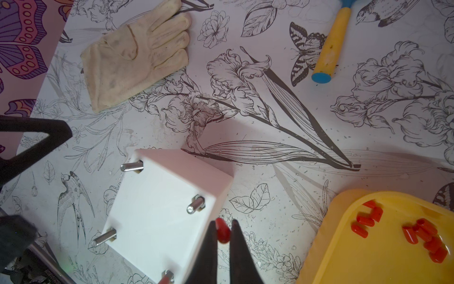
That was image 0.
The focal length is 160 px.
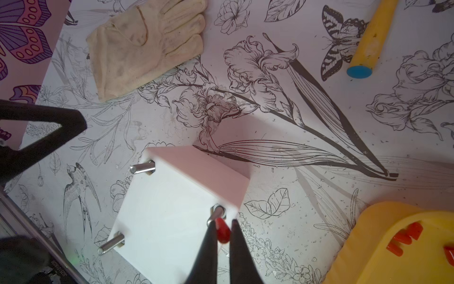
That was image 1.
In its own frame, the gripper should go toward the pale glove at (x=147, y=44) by 0.14 m to the left and 0.10 m up.
